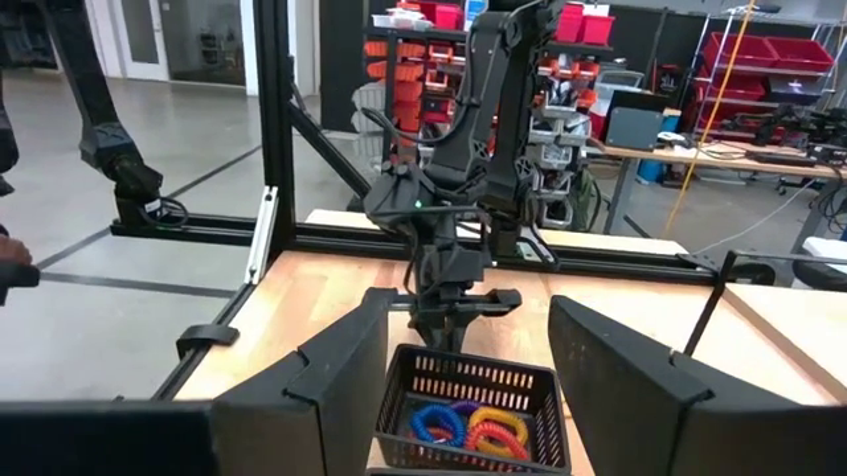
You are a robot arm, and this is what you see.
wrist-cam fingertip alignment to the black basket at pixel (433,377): 0 cm to the left / 23 cm down
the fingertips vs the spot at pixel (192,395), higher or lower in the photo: higher
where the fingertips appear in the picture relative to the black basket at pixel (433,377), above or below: above
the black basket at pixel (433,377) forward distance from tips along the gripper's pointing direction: 26 cm
